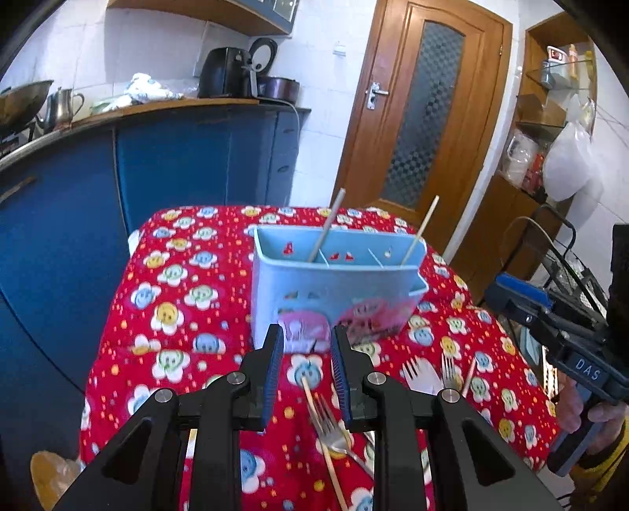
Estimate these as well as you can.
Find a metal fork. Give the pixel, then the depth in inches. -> column 326, row 416, 7 inches
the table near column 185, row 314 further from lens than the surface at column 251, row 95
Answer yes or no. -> No
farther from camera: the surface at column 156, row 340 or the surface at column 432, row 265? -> The surface at column 432, row 265
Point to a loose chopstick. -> column 328, row 461
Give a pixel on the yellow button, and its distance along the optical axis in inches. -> Not in the image
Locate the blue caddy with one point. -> column 338, row 283
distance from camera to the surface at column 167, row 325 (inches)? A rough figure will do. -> 9 inches
